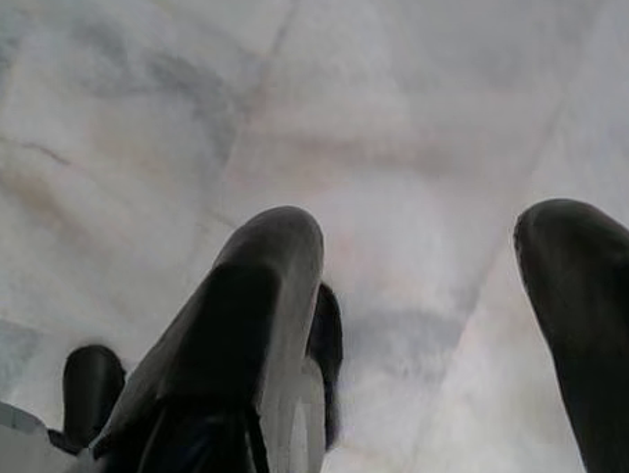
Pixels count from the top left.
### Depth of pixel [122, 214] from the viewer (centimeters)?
65.6

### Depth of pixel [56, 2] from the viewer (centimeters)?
66.4

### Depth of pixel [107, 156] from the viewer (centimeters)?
65.9

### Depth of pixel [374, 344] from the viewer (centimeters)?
63.9

